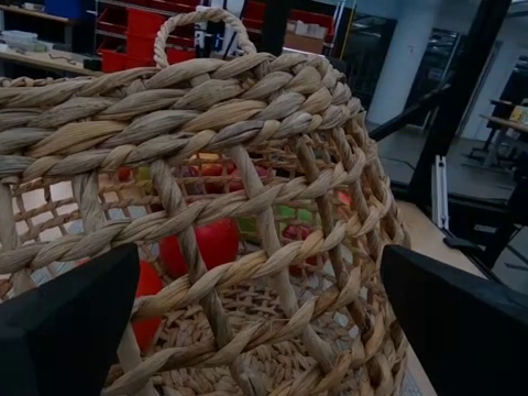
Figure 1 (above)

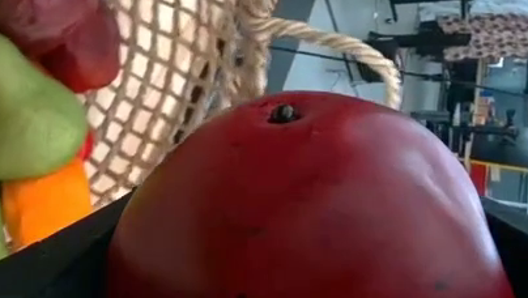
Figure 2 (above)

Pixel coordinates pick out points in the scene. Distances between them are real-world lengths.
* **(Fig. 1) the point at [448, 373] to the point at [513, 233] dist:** 93.0cm
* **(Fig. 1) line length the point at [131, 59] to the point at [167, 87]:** 253.7cm
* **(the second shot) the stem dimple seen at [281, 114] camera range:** 8.3cm
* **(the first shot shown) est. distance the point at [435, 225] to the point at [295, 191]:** 68.3cm
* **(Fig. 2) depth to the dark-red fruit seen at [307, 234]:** 6.4cm
